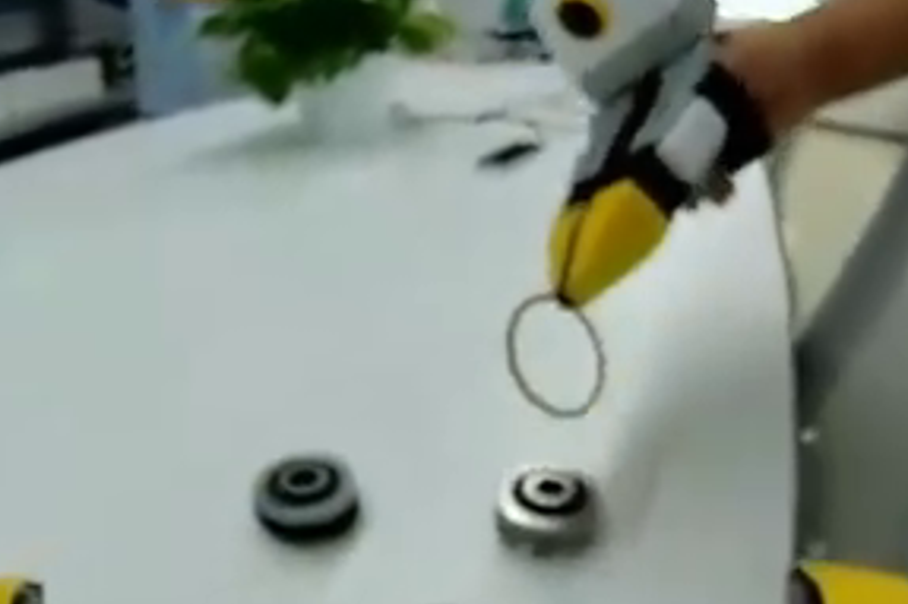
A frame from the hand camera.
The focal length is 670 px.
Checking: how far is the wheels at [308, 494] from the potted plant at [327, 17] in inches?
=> approx. 29.9 in
